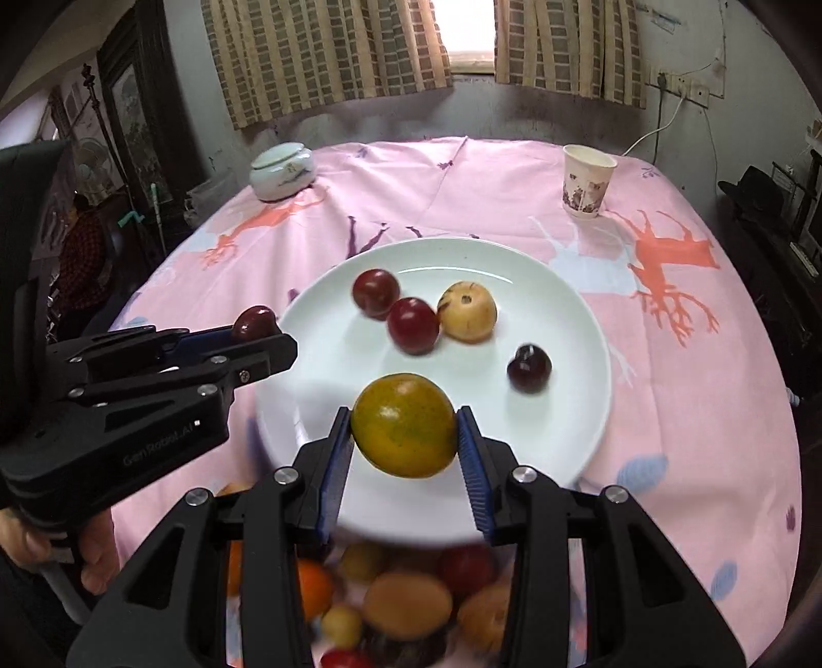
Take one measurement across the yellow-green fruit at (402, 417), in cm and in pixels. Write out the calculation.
Real size ~ 3.8 cm
Edges: (400, 373), (407, 477)
Apparent size = sqrt((407 - 400)**2 + (477 - 373)**2) = 104 px
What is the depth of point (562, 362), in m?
0.211
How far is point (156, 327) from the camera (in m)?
0.334
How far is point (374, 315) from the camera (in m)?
0.266
